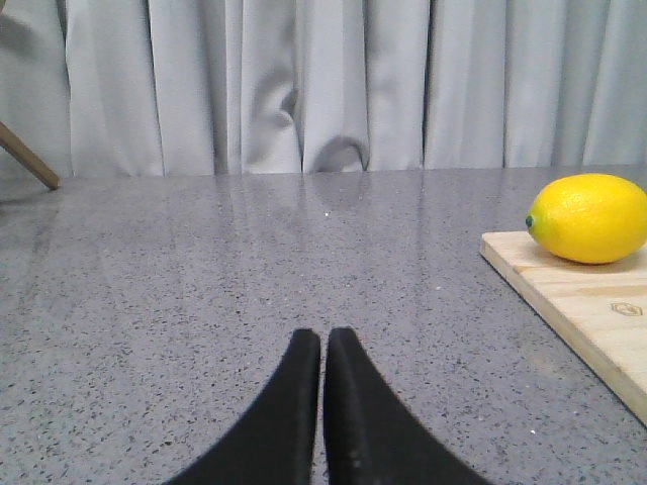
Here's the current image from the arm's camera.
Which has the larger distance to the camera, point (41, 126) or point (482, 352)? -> point (41, 126)
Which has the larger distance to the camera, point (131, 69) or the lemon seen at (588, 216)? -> point (131, 69)
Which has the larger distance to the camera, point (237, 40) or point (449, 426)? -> point (237, 40)
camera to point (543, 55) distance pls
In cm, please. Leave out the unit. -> 69.6
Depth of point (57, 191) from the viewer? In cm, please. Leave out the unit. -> 64.4
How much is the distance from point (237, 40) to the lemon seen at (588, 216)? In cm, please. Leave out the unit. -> 51.2
